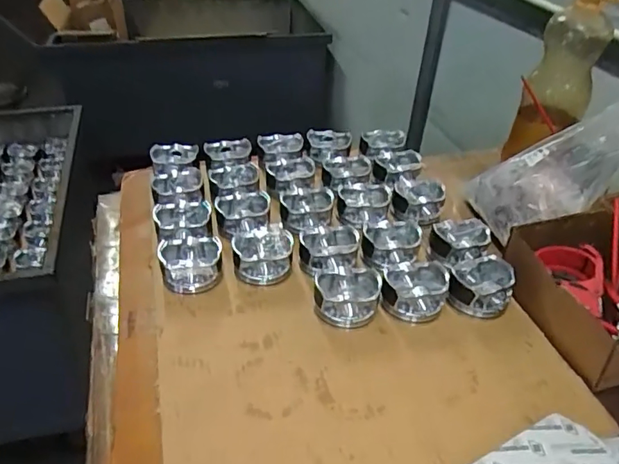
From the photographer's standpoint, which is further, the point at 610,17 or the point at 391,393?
the point at 610,17

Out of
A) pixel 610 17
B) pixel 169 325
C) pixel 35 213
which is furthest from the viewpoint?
pixel 35 213

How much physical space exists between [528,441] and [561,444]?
3.2 centimetres

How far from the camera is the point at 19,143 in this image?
4.443ft

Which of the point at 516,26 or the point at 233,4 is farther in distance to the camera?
the point at 233,4

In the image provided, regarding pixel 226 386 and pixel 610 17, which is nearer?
pixel 226 386

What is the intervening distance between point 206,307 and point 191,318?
0.026 meters

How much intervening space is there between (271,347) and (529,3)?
1073 millimetres

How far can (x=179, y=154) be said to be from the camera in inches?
34.64

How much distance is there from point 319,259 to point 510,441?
313 mm

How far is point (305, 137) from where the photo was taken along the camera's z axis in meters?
0.928

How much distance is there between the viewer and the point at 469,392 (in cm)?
57.7

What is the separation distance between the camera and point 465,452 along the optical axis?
1.701 ft

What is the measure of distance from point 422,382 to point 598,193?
41.3cm

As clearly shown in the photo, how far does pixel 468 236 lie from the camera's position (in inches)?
29.18

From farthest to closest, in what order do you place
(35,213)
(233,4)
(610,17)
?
(233,4) → (35,213) → (610,17)

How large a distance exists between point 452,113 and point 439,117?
0.040 meters

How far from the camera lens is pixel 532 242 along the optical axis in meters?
0.699

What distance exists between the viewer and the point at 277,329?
0.630 m

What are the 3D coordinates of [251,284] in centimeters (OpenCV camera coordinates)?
(-7.9, 7.1, 68.7)

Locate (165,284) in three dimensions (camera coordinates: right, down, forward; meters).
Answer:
(-0.190, 0.070, 0.663)

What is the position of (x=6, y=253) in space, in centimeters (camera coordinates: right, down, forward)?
(-64.1, 4.5, 104.4)

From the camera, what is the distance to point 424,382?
1.910 ft
